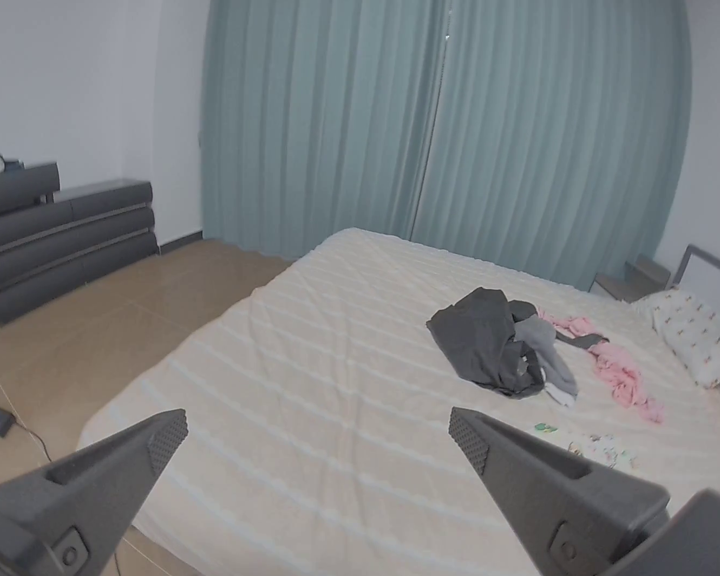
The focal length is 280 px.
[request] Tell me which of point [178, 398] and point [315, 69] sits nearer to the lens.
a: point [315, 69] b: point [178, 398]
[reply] b
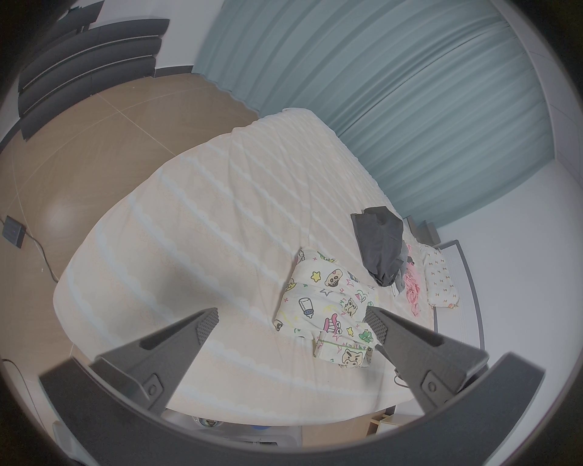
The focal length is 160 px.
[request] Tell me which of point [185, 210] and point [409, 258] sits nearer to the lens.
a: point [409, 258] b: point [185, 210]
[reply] b
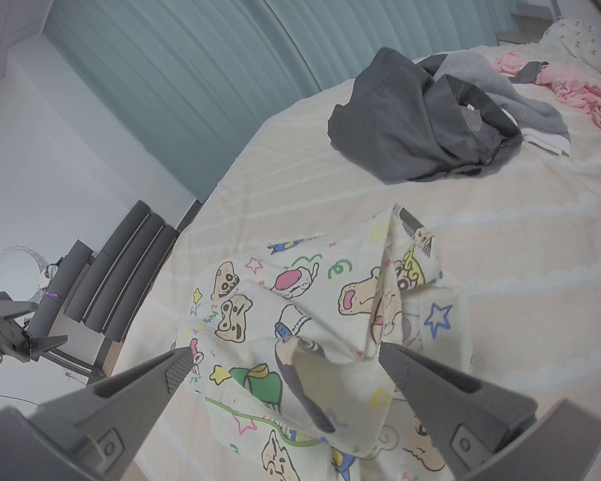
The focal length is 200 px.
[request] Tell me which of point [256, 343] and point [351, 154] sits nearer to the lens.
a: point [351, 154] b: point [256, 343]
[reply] b
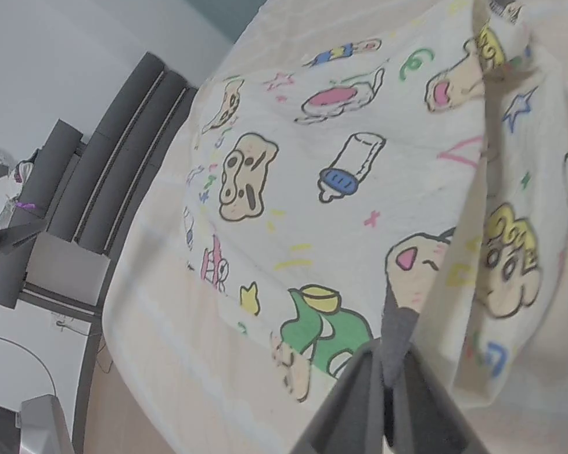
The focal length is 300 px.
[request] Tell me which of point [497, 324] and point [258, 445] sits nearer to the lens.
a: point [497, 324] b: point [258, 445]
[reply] a
